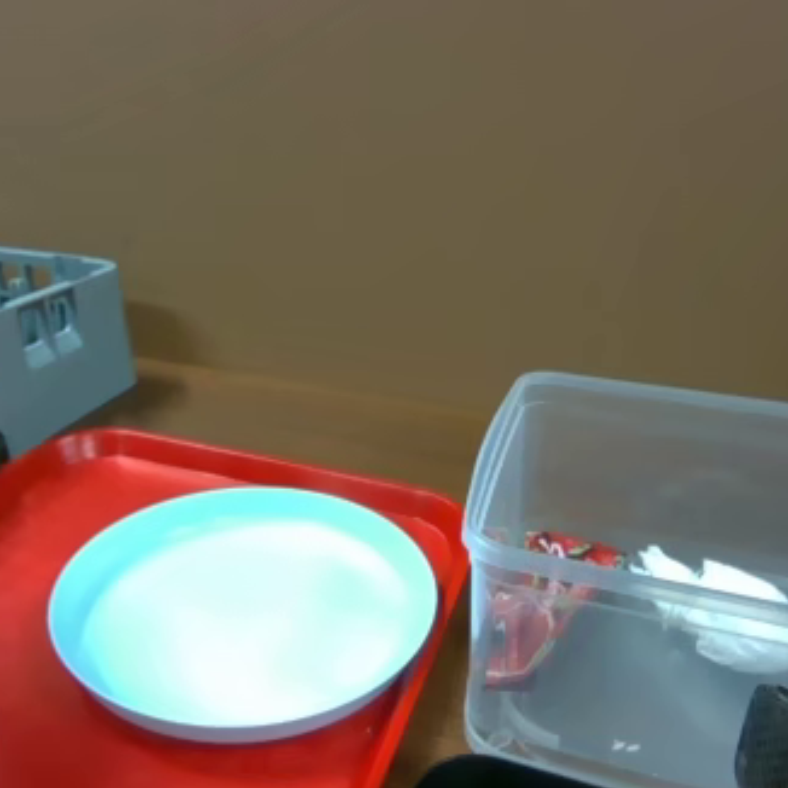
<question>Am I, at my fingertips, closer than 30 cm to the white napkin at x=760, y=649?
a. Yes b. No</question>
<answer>a</answer>
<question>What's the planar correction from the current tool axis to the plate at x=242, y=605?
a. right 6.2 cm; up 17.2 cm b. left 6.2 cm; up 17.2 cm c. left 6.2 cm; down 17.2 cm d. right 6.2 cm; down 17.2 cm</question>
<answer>c</answer>
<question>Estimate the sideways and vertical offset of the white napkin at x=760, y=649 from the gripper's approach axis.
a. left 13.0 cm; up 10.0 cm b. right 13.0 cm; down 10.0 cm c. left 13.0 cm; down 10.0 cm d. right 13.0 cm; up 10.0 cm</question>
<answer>b</answer>
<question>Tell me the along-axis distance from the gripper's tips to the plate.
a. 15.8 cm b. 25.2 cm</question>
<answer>b</answer>
